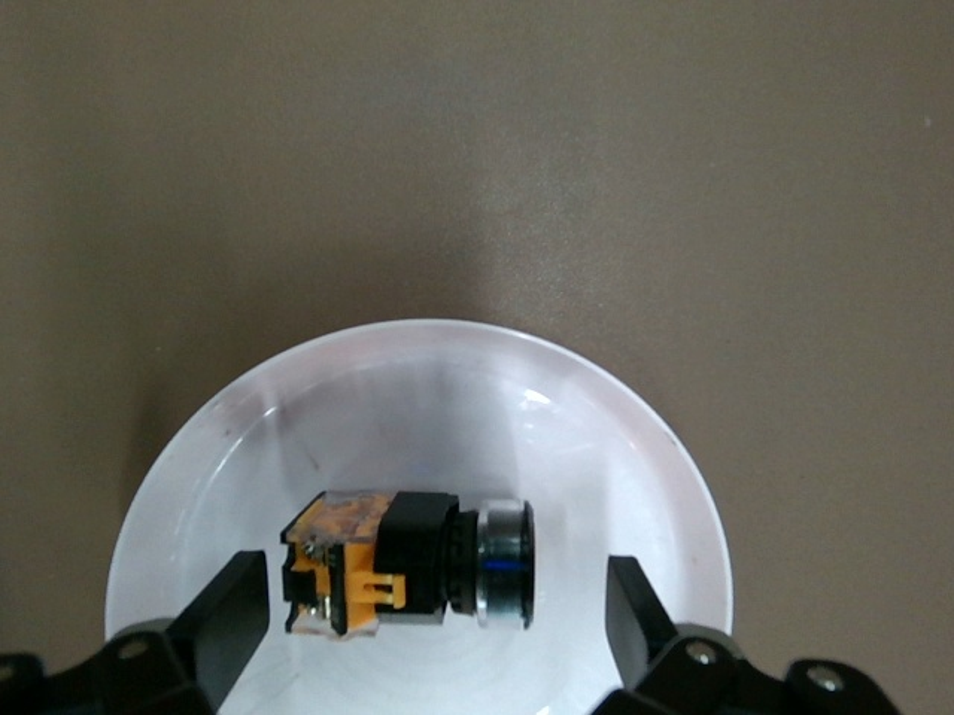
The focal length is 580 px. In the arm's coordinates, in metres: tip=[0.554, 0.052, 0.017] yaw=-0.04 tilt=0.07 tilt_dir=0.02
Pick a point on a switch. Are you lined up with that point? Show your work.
Switch: pixel (410, 563)
Spot straight below the gripper: (442, 569)
Error right in the picture ≈ -0.008 m
Error up in the picture ≈ 0.009 m
Picture right, in the arm's axes = (cos(yaw), sin(yaw)) = (cos(-0.04), sin(-0.04)) = (0.999, -0.040)
Picture up, in the arm's axes = (-sin(yaw), cos(yaw)) = (0.040, 0.999)
Move = error right × picture right + error up × picture up = -0.008 × (0.999, -0.040) + 0.009 × (0.040, 0.999) = (-0.008, 0.009) m
Target = tip + move = (0.554, 0.052) + (-0.008, 0.009) = (0.546, 0.061) m
Length of the move = √((-0.008)² + 0.009²) = 0.012 m
Lined up (within 0.02 m)? 0.012 < 0.02, so yes
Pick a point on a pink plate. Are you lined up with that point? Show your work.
Pink plate: pixel (419, 404)
Spot straight below the gripper: (442, 569)
Error right in the picture ≈ -0.006 m
Error up in the picture ≈ 0.044 m
Picture right, in the arm's axes = (cos(yaw), sin(yaw)) = (cos(-0.04), sin(-0.04)) = (0.999, -0.040)
Picture up, in the arm's axes = (-sin(yaw), cos(yaw)) = (0.040, 0.999)
Move = error right × picture right + error up × picture up = -0.006 × (0.999, -0.040) + 0.044 × (0.040, 0.999) = (-0.004, 0.044) m
Target = tip + move = (0.554, 0.052) + (-0.004, 0.044) = (0.550, 0.096) m
Length of the move = √((-0.004)² + 0.044²) = 0.044 m
Lined up (within 0.02 m)? 0.044 ≥ 0.02, so no
